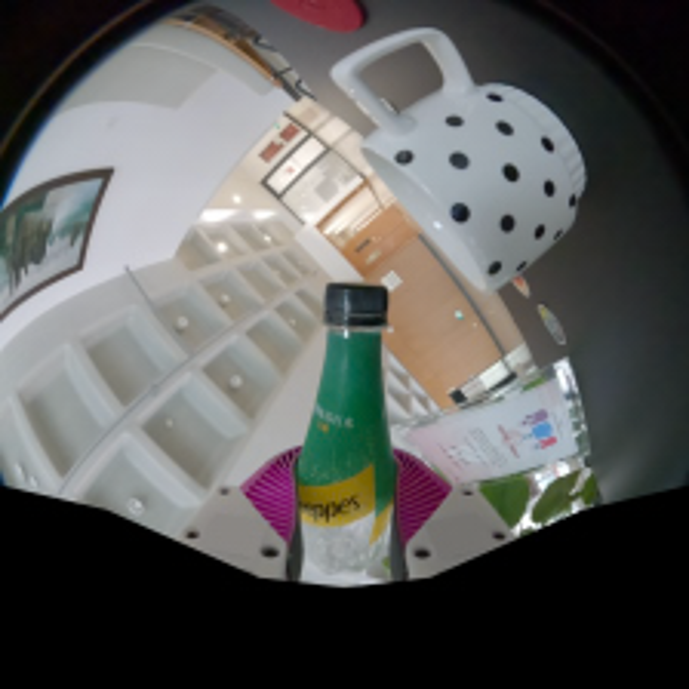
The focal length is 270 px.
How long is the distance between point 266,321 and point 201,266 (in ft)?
5.211

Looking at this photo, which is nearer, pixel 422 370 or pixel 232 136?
pixel 232 136

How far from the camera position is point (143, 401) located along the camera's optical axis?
1998 mm

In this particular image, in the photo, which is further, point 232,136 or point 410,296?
point 410,296

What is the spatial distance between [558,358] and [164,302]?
3980 mm

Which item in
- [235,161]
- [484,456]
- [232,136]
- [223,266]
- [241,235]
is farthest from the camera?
[241,235]

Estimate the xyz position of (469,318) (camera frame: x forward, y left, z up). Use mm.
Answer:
(7091, -3538, 726)

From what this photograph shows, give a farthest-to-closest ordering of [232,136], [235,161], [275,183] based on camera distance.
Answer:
1. [275,183]
2. [235,161]
3. [232,136]

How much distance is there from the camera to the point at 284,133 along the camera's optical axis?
6.000 meters

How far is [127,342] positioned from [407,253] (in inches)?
257.42

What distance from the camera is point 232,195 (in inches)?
213.77

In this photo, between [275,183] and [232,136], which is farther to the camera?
[275,183]

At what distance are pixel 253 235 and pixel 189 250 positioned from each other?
2.279 m

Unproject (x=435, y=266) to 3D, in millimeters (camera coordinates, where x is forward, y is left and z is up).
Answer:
(6708, -2410, 2075)

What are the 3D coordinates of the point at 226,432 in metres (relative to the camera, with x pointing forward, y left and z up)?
(2.793, 1.380, -1.026)

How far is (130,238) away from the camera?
208.5 centimetres

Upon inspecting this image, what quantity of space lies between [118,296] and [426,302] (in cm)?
702.0

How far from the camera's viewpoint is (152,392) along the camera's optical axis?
84.59 inches

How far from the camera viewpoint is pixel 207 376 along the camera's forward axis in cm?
311.2

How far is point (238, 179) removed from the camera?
20.210ft

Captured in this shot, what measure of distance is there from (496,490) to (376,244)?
718.0 cm

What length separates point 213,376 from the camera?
322.3 cm

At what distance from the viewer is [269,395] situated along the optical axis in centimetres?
358.2
